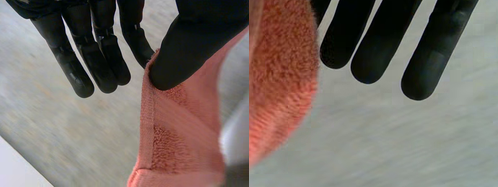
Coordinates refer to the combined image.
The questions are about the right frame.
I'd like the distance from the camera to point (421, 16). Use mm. 559
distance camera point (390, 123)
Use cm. 57
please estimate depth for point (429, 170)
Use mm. 596
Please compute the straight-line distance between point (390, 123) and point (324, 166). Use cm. 16
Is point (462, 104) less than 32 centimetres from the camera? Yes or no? No.
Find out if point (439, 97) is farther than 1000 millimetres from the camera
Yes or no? No.
